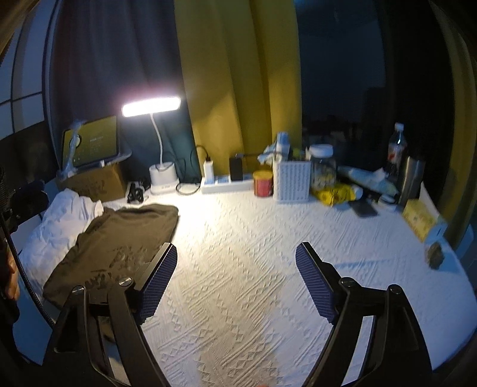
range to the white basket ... 17.5 inches
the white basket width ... 3.7 inches
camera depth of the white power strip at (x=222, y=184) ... 21.8 inches
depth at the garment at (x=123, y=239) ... 13.9 inches
